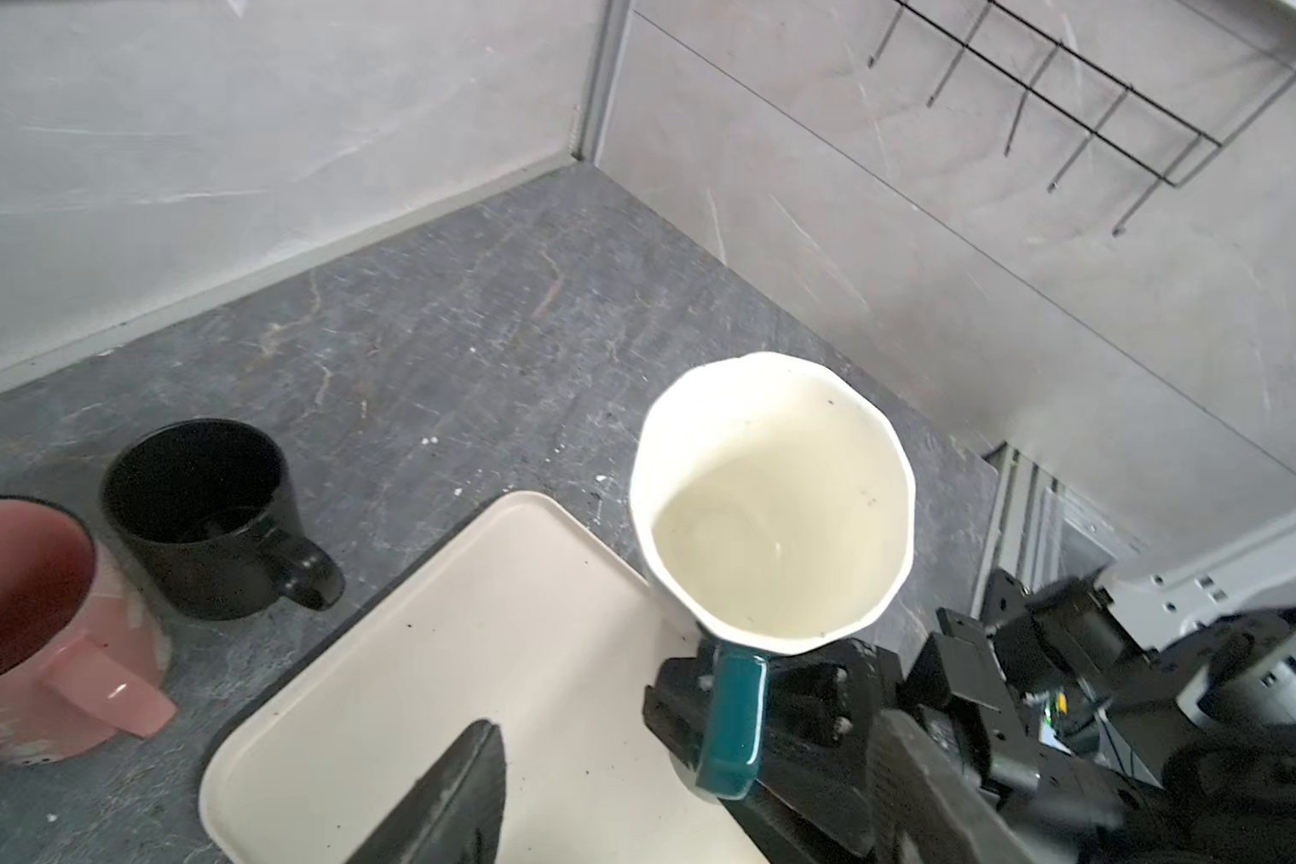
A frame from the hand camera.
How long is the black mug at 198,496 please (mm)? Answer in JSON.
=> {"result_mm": 118}
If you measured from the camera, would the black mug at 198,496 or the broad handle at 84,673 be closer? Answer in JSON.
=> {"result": "broad handle"}
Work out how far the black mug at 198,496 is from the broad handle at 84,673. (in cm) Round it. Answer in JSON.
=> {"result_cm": 15}
